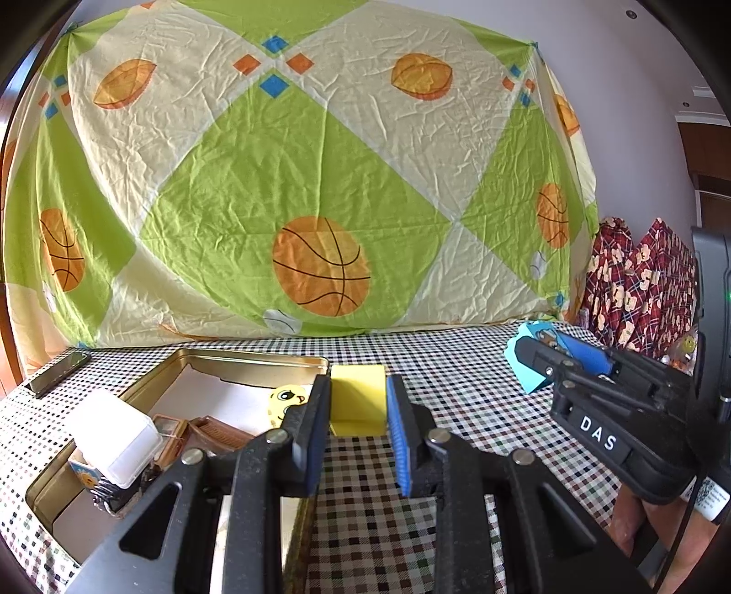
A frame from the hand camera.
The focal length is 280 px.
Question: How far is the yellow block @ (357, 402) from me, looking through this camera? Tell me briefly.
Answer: I'd say 0.116m.

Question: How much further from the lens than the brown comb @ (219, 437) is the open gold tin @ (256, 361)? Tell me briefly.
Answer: The open gold tin @ (256, 361) is 0.115m farther back.

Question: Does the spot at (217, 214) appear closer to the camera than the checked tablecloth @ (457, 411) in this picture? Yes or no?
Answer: no

